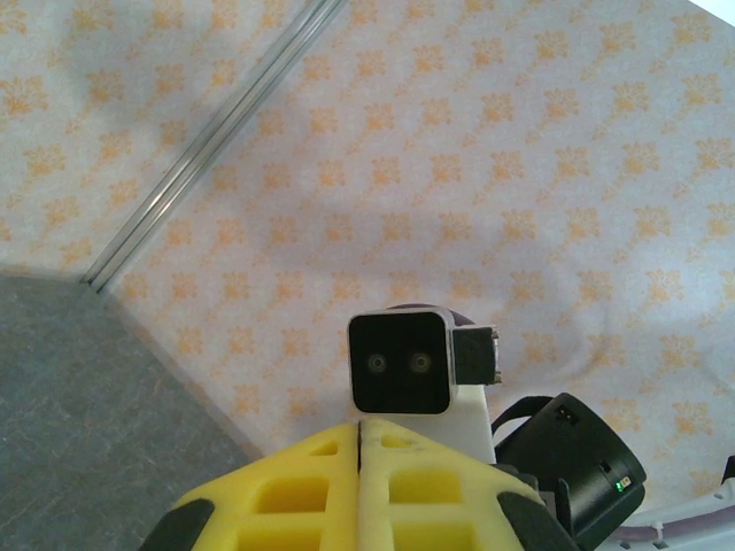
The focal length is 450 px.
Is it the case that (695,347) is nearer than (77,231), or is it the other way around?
(695,347)

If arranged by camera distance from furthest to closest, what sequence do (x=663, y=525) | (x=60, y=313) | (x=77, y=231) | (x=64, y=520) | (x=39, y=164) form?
1. (x=77, y=231)
2. (x=60, y=313)
3. (x=39, y=164)
4. (x=64, y=520)
5. (x=663, y=525)

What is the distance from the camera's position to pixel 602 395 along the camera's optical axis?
0.646 m

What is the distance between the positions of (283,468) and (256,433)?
0.710 m

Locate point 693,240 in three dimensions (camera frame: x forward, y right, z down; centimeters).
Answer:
(63.9, 47.3, -5.2)

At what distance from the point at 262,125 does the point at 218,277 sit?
0.271 m

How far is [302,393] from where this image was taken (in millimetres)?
723

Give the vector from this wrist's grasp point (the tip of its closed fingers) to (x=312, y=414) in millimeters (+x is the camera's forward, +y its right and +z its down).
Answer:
(622, -79, 185)

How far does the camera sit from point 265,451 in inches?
28.36

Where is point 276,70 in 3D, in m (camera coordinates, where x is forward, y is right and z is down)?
(0.757, -0.144, -0.347)

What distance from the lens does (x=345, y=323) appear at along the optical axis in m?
0.722

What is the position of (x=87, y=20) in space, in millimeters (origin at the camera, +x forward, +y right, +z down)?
(505, -309, -289)

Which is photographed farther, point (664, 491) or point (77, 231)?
point (77, 231)

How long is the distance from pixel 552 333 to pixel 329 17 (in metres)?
0.632

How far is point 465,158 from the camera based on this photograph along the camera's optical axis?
2.332 ft

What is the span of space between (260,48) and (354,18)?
169 mm

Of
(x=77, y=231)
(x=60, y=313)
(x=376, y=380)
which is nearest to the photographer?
(x=376, y=380)

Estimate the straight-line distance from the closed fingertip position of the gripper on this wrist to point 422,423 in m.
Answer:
0.086

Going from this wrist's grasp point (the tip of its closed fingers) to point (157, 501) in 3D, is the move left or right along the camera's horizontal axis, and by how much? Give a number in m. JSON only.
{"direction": "left", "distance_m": 0.216}

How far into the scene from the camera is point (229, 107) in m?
0.760

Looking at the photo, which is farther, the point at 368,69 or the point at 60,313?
the point at 368,69

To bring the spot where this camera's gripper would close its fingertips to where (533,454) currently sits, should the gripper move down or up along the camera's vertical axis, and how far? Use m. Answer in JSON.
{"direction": "down", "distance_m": 0.055}

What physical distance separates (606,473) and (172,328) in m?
0.713

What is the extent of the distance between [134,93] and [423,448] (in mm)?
686

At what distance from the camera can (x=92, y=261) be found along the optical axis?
2.530ft

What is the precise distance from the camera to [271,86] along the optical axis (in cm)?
77.0

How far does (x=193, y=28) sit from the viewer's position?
0.615m
